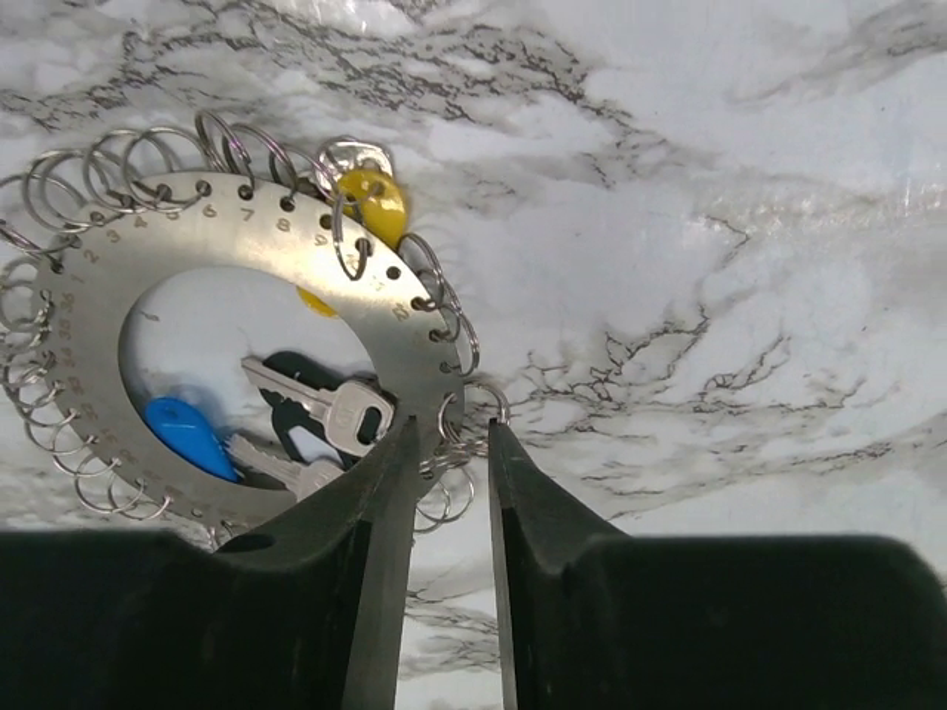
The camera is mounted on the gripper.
Wiping the photo from its left edge toward its right edge, which gets reached sooner, the yellow-headed key at (372, 204) or the blue-headed key at (187, 432)? The blue-headed key
If the photo were rotated 180 degrees, which side of the blue-headed key at (187, 432) would the yellow-headed key at (372, 204) be on, left or right? Left
